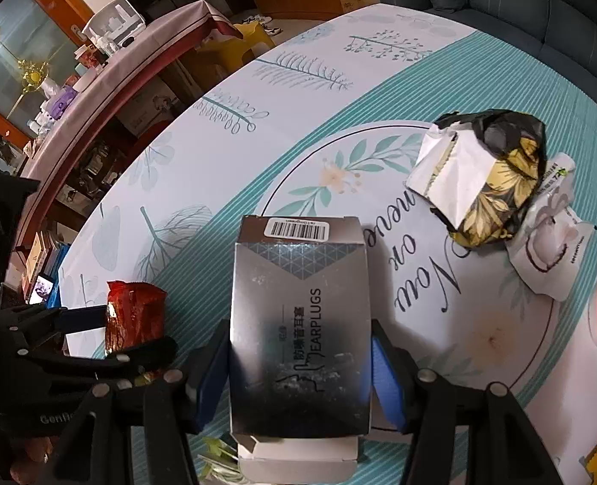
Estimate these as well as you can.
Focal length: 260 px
Is the spot at pixel (509, 149) nearer to the camera than the spot at pixel (286, 74), or the other way round?

It looks like the spot at pixel (509, 149) is nearer.

What's the range from the camera to the spot at pixel (193, 194)?

It's 203mm away.

How far back is the spot at pixel (401, 229) relative to the spot at pixel (469, 365), as seen by the camera?

Estimated 39mm.

Depth to the spot at pixel (275, 128), please.

Looks like 205mm.

